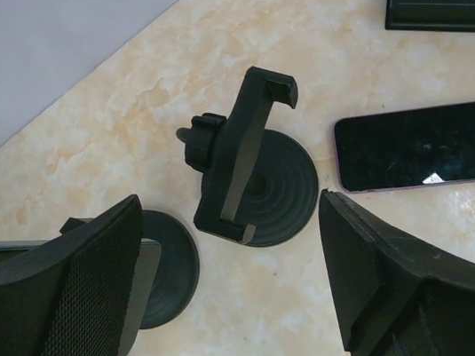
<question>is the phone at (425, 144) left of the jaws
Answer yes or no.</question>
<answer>No</answer>
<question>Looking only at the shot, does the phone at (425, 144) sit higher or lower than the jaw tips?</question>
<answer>Higher</answer>
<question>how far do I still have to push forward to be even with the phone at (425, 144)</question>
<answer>0.14 m</answer>
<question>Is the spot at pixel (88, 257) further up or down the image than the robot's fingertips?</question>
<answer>Down</answer>
